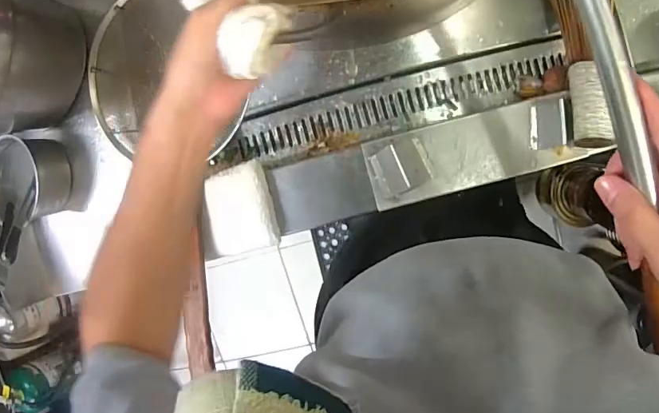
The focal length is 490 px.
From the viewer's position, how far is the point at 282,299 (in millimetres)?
1427

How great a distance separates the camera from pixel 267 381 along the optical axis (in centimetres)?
18.4

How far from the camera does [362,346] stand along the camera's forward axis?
1.084ft

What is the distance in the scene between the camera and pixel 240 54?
1.098 feet

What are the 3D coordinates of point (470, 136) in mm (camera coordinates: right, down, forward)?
(157, -78, 527)

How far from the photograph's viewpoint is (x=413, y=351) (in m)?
0.280

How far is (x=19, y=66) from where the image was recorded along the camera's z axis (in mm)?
479

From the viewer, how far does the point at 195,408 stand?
0.620ft

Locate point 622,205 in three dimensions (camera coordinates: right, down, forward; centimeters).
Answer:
(16.8, 0.1, 24.6)

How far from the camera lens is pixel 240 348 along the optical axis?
4.794ft

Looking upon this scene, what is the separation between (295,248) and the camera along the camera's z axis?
142.4 centimetres
